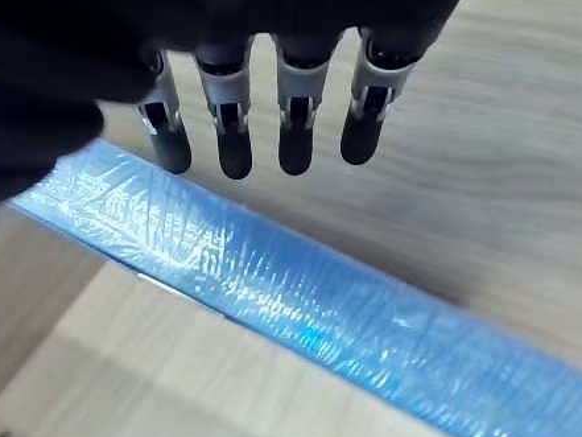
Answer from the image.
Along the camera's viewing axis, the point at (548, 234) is eight inches out.
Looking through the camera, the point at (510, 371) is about six inches away.
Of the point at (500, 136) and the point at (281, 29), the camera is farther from the point at (500, 136).
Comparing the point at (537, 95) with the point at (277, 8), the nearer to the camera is the point at (277, 8).
